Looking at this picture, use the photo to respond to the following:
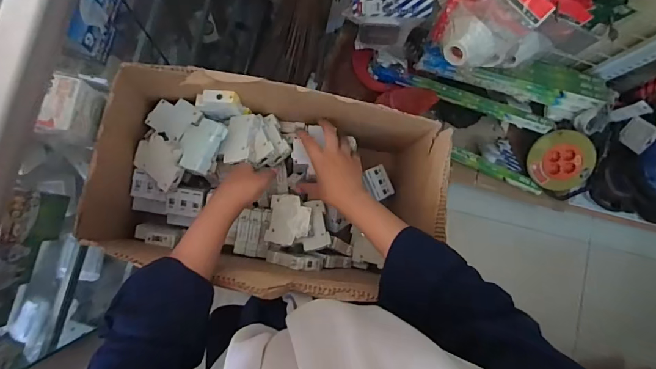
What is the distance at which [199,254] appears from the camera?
407 mm

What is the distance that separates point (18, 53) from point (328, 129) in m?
0.356

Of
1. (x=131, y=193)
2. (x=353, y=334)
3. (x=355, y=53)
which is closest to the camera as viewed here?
(x=353, y=334)

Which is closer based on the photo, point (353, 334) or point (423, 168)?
point (353, 334)

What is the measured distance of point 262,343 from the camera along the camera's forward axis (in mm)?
327

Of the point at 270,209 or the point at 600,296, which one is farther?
the point at 600,296

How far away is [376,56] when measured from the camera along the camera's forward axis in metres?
1.199

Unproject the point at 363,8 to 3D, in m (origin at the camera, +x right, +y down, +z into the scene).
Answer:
(0.069, -0.340, 0.744)

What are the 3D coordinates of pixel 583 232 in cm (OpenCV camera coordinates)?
(101.7, 19.1, 153.9)

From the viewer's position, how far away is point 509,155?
4.325ft

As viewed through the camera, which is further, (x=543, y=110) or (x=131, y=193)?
(x=543, y=110)

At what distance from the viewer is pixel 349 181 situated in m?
0.523

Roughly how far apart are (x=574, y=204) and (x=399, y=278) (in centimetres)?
132.0

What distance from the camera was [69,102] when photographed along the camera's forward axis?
42.6 centimetres

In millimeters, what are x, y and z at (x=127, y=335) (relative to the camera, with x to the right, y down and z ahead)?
(-172, 130, 331)

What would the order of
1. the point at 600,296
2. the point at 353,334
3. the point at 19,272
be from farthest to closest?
the point at 600,296 → the point at 19,272 → the point at 353,334

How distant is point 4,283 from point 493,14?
0.864 meters

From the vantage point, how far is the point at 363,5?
739mm

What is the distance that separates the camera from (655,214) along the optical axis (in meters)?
1.416

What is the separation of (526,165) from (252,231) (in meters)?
1.118

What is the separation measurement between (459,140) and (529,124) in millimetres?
234

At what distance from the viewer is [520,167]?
4.408 feet

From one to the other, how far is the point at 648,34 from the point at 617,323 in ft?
3.812
